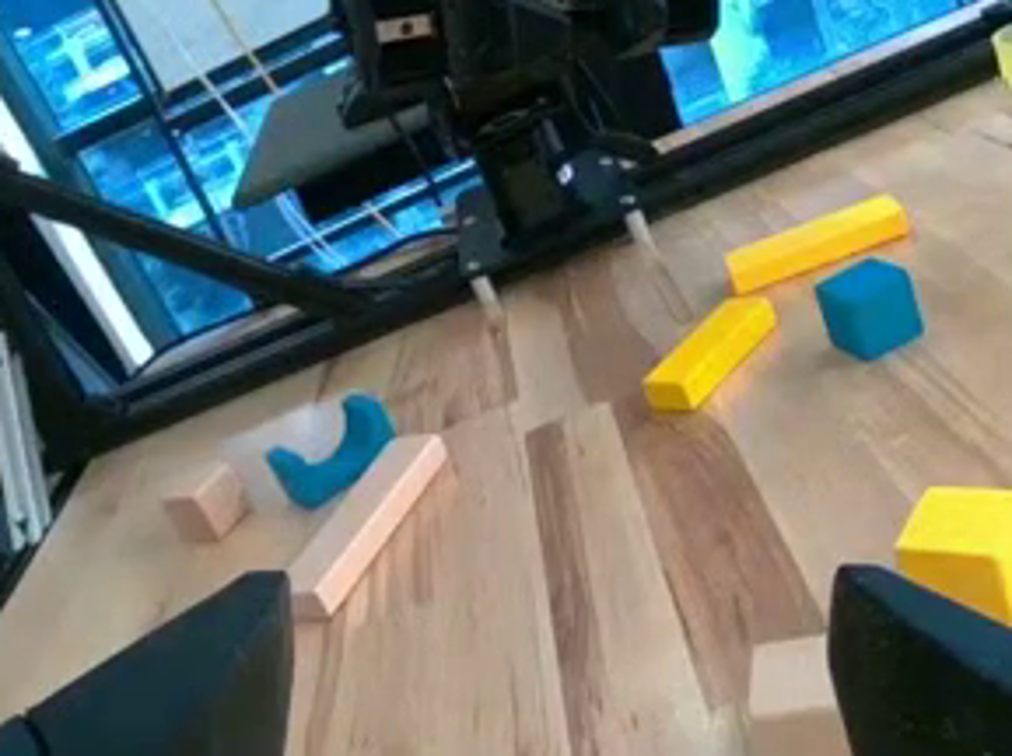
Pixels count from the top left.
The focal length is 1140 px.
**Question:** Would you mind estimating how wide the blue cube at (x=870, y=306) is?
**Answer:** 3.8 cm

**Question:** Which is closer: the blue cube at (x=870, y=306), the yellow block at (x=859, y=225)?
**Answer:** The blue cube

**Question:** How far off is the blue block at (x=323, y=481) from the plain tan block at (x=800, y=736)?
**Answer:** 33.2 cm

